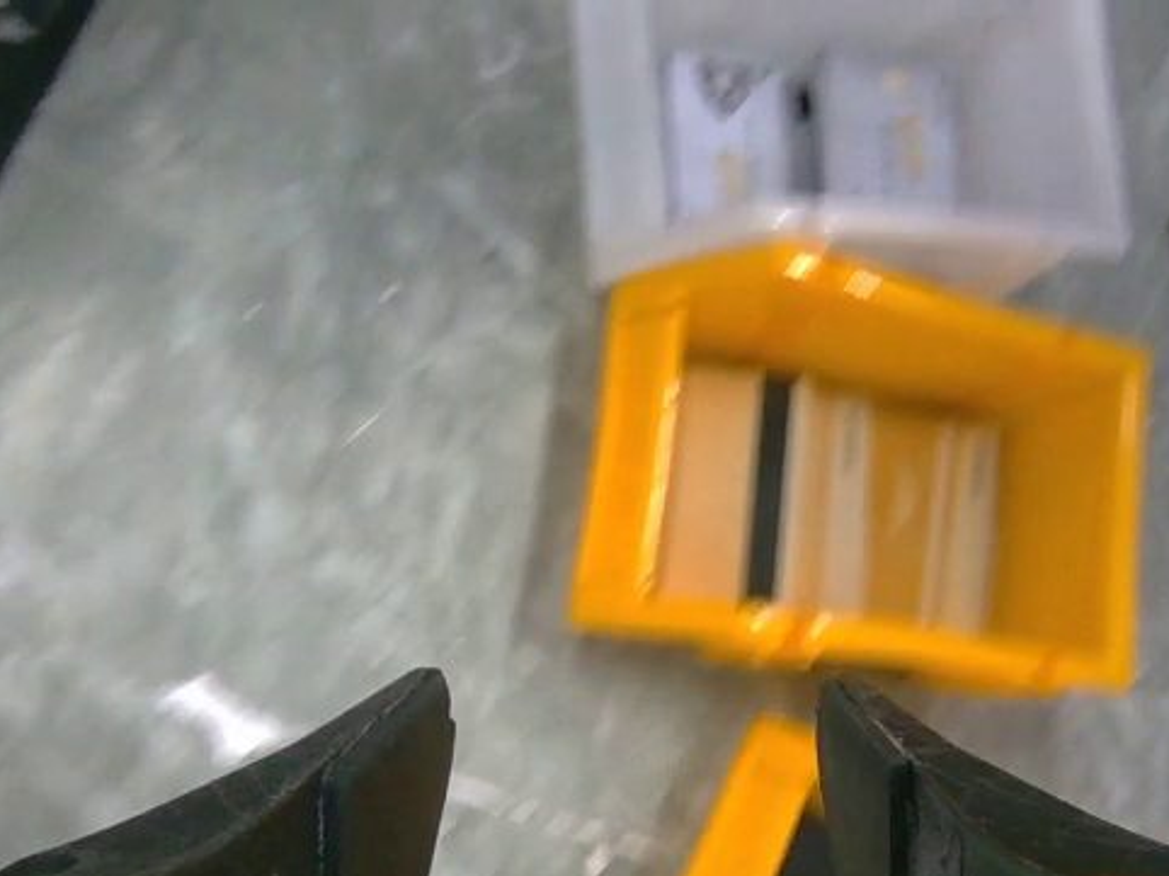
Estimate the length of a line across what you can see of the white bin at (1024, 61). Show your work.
True size: about 18.7 cm
Edges: (583, 148), (1119, 148)
Apparent size = 1119 - 583 = 536 px
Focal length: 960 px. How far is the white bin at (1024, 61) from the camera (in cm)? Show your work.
Distance from the camera = focal length * true size / apparent size = 960 * 18.7 / 536 = 33.5 cm
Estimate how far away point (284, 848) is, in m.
0.089
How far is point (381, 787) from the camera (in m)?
0.113
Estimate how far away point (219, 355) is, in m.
0.308
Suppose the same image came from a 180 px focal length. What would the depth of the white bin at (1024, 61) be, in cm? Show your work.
Distance from the camera = focal length * true size / apparent size = 180 * 18.7 / 536 = 6.3 cm
